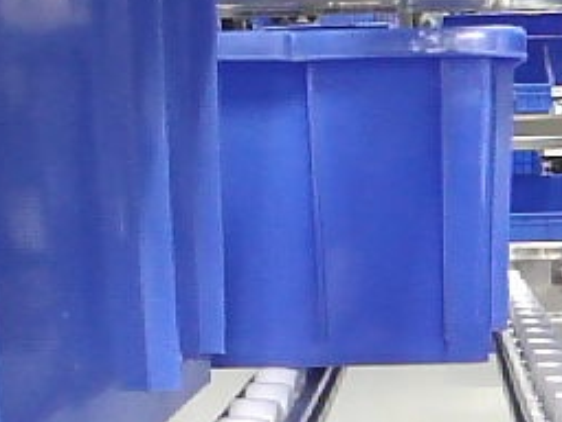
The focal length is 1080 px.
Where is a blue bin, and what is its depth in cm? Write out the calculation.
Location: (367, 137)
Edges: (372, 31), (372, 361)
Size in the image = 361 − 31 = 330 px
True size ≈ 16.9 cm
Distance = focal length × true size / size in the image = 1080 × 16.9 / 330 = 55.3 cm
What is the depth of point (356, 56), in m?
0.532
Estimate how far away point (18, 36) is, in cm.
25.9
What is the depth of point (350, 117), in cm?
54.7
